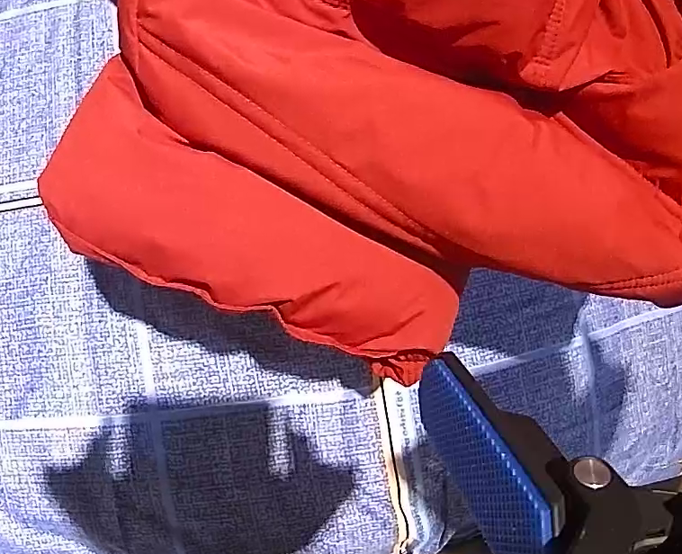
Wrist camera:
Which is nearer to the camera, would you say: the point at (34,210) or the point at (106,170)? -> point at (106,170)
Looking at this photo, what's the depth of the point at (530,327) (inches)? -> 15.3
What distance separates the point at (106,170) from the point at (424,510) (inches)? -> 12.1
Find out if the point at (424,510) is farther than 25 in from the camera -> no
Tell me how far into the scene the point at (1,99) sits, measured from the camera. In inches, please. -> 13.8
